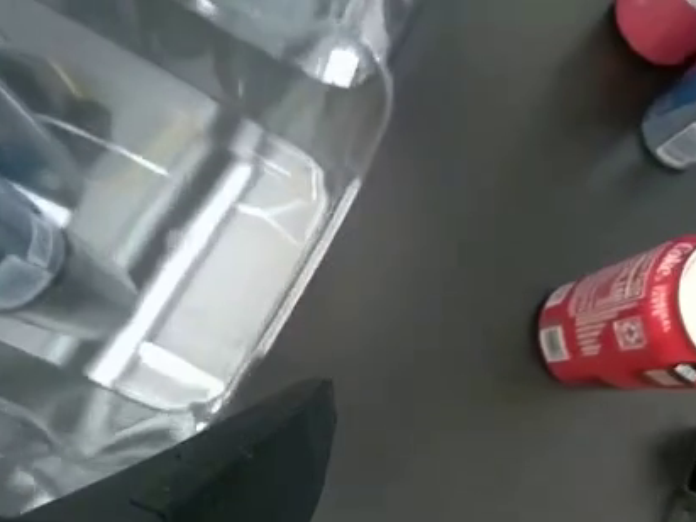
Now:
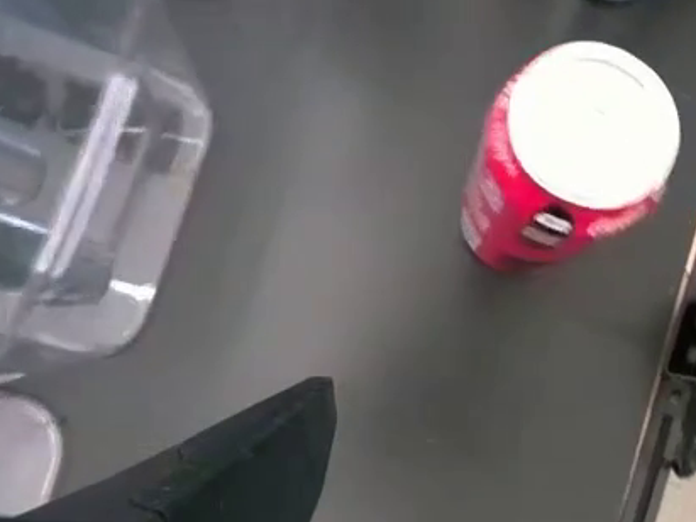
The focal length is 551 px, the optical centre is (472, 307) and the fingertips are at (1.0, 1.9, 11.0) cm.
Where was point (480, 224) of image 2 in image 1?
[581, 346]
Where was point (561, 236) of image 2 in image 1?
[685, 382]
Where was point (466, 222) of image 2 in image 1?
[556, 336]
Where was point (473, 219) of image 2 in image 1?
[571, 338]
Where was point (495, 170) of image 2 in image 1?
[648, 320]
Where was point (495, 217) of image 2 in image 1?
[614, 350]
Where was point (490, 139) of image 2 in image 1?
[648, 295]
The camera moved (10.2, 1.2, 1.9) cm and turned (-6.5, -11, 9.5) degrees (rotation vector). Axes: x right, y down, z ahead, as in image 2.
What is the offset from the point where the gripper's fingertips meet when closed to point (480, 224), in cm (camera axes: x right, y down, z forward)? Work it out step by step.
In image 1: (581, 346)
Lens distortion: small
With the camera's turn undone = (581, 346) rotated by (6.5, 11, -9.5) degrees = (696, 255)
Parallax in x = 696 - 480 = 216 px
Pixels from centre = 696 - 472 = 224 px
Depth = (focal length · move right - pixels from centre · move ahead) / parallax = (551 · 10.2 - 224 · 1.9) / 216 = (5620.2 - 425.6) / 216 = 5194.6 / 216 = 24.0 cm
Right of the camera = (x - centre x) · depth / focal length = (480 - 472) · 24.0 / 551 = 0.3 cm
Down from the camera = (y - centre y) · depth / focal length = (224 - 307) · 24.0 / 551 = -3.6 cm
Offset = (right, down, depth) - fingertips = (0.3, -3.6, 24.0) - (1.0, 1.9, 11.0) = (-0.7, -5.5, 13.0) cm
Between the fingers? no
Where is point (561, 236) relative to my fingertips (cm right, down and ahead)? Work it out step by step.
In image 1: (685, 382)
Lens distortion: small
With the camera's turn undone = (685, 382) rotated by (6.5, 11, -9.5) degrees = (821, 275)
Parallax in x = 821 - 561 = 260 px
Pixels from centre = 821 - 472 = 349 px
Depth = (focal length · move right - pixels from centre · move ahead) / parallax = (551 · 10.2 - 349 · 1.9) / 260 = (5620.2 - 663.1) / 260 = 4957.1 / 260 = 19.1 cm
Right of the camera = (x - centre x) · depth / focal length = (561 - 472) · 19.1 / 551 = 3.1 cm
Down from the camera = (y - centre y) · depth / focal length = (236 - 307) · 19.1 / 551 = -2.5 cm
Offset = (right, down, depth) - fingertips = (3.1, -2.5, 19.1) - (1.0, 1.9, 11.0) = (2.1, -4.4, 8.1) cm
Between the fingers? no
